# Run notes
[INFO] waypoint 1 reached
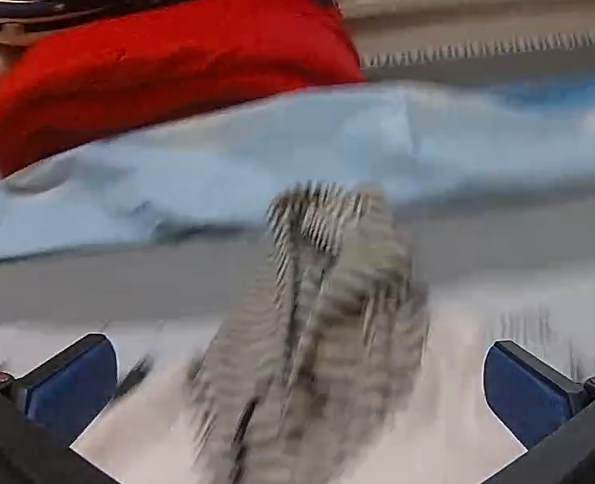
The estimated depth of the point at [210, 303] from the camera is 0.609 m.
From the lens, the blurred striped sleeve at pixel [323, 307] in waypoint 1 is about 0.463 m away.
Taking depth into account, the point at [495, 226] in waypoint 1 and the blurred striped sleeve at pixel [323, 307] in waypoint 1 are 0.255 m apart.
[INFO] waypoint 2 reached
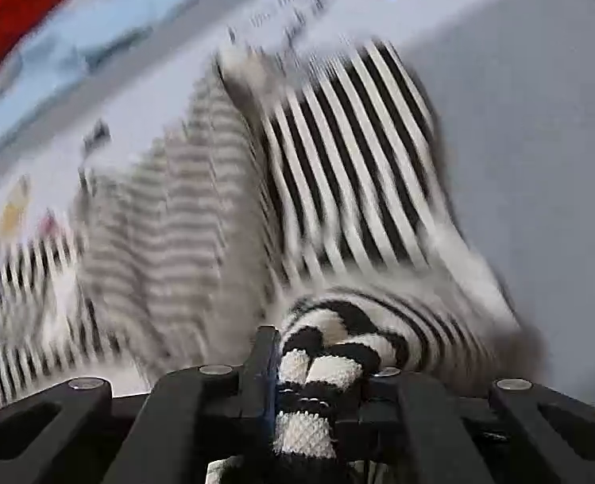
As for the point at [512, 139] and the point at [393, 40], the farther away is the point at [393, 40].
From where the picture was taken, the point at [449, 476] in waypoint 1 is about 0.340 m away.
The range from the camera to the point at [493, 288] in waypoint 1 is 0.527 m.
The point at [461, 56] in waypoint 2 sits 0.466 m from the camera.
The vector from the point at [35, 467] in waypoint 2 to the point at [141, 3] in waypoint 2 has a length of 1.025 m.
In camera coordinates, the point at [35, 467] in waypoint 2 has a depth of 0.066 m.
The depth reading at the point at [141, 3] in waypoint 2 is 0.958 m.
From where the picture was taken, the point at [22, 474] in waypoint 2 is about 0.064 m away.
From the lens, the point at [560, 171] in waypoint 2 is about 0.347 m away.
